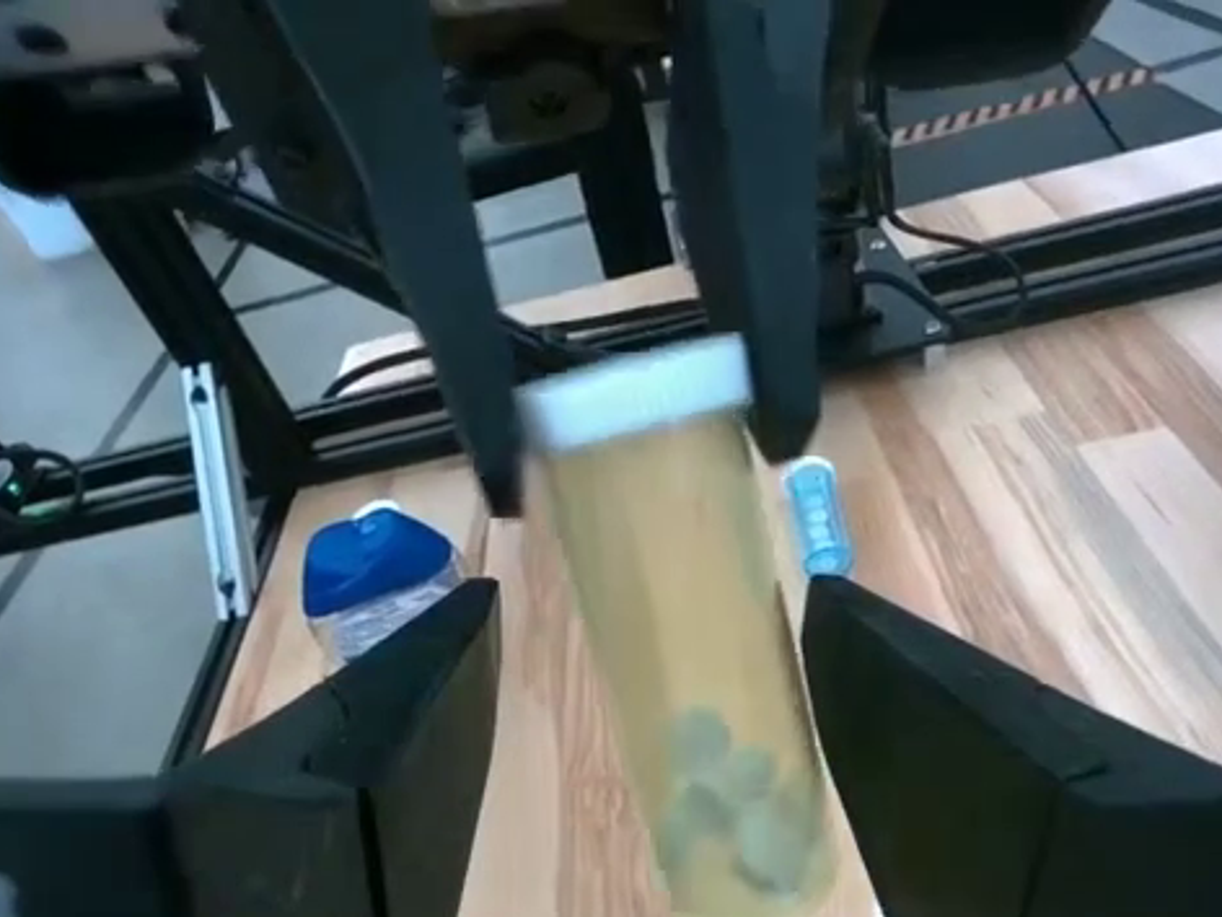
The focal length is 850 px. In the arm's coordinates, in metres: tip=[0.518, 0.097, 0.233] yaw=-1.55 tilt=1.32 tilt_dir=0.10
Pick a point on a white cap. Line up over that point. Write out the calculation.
White cap: at (651, 389)
Where the gripper would land: (658, 616)
Gap right in the picture ≈ 0.006 m
Gap up in the picture ≈ 0.003 m
Picture right, in the arm's axes = (cos(yaw), sin(yaw)) = (cos(-1.55), sin(-1.55)) = (0.021, -1.000)
Picture up, in the arm's axes = (-sin(yaw), cos(yaw)) = (1.000, 0.021)
Move = gap right × picture right + gap up × picture up = 0.006 × (0.021, -1.000) + 0.003 × (1.000, 0.021) = (0.003, -0.006) m
Target = tip + move = (0.518, 0.097) + (0.003, -0.006) = (0.521, 0.091) m
Distance to move = √(0.003² + (-0.006)²) = 0.007 m
Already lined up (within 0.02 m)? 0.007 < 0.02, so yes
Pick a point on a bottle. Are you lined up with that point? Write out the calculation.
Bottle: at (379, 566)
Where the gripper would land: (658, 616)
Gap right in the picture ≈ -0.138 m
Gap up in the picture ≈ 0.194 m
Picture right, in the arm's axes = (cos(yaw), sin(yaw)) = (cos(-1.55), sin(-1.55)) = (0.021, -1.000)
Picture up, in the arm's axes = (-sin(yaw), cos(yaw)) = (1.000, 0.021)
Move = gap right × picture right + gap up × picture up = -0.138 × (0.021, -1.000) + 0.194 × (1.000, 0.021) = (0.191, 0.142) m
Target = tip + move = (0.518, 0.097) + (0.191, 0.142) = (0.709, 0.239) m
Distance to move = √(0.191² + 0.142²) = 0.238 m
Lined up (within 0.02 m)? 0.238 ≥ 0.02, so no
